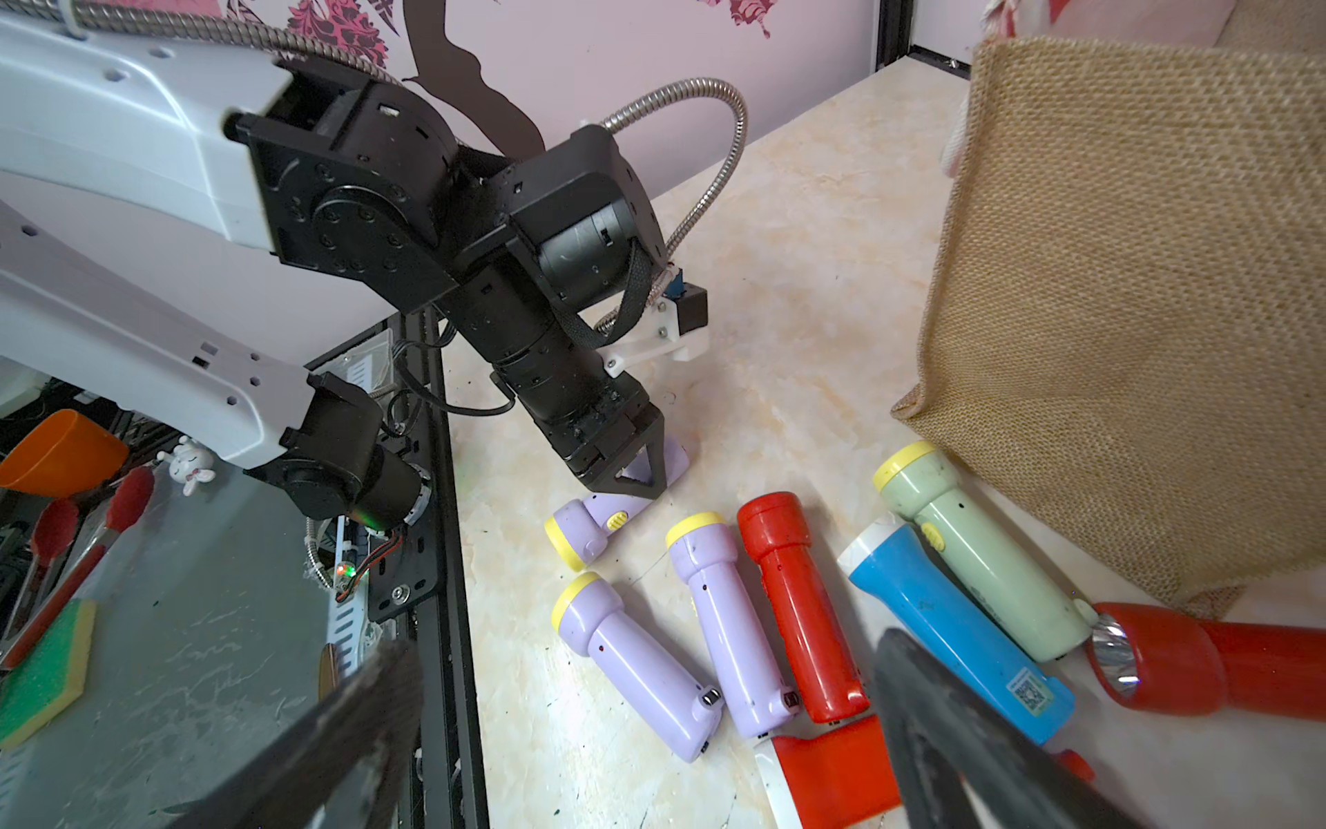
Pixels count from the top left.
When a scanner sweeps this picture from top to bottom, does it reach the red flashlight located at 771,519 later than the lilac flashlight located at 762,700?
no

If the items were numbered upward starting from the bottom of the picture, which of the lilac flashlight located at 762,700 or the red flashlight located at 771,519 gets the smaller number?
the lilac flashlight

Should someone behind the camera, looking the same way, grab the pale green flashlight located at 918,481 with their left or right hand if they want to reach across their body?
left

